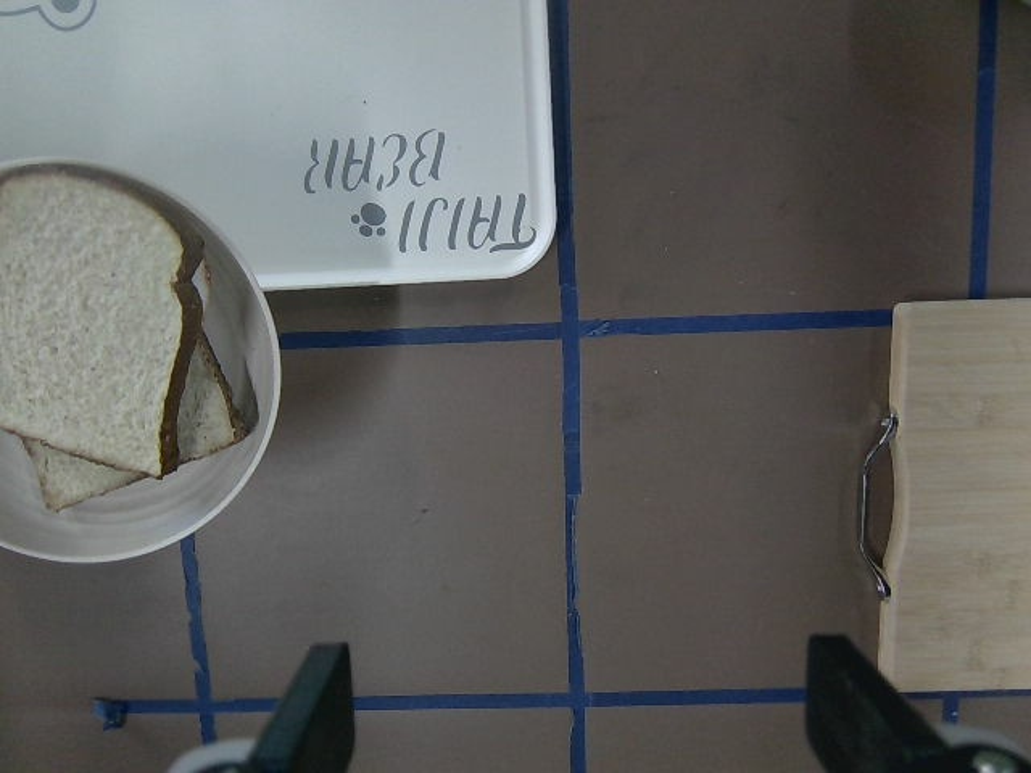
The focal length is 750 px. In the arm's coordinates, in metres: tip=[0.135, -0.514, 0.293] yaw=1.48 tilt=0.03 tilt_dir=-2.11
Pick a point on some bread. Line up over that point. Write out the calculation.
Bread: at (102, 301)
Where the gripper would land: (555, 439)
Error right in the image ≈ -0.196 m
Error up in the image ≈ 0.085 m
Image right, in the arm's axes = (cos(yaw), sin(yaw)) = (cos(1.48), sin(1.48)) = (0.091, 0.996)
Image up, in the arm's axes = (-sin(yaw), cos(yaw)) = (-0.996, 0.091)
Move = error right × image right + error up × image up = -0.196 × (0.091, 0.996) + 0.085 × (-0.996, 0.091) = (-0.102, -0.187) m
Target = tip + move = (0.135, -0.514) + (-0.102, -0.187) = (0.033, -0.701) m
Length of the move = √((-0.102)² + (-0.187)²) = 0.213 m
Already lined up (within 0.02 m)? 0.213 ≥ 0.02, so no
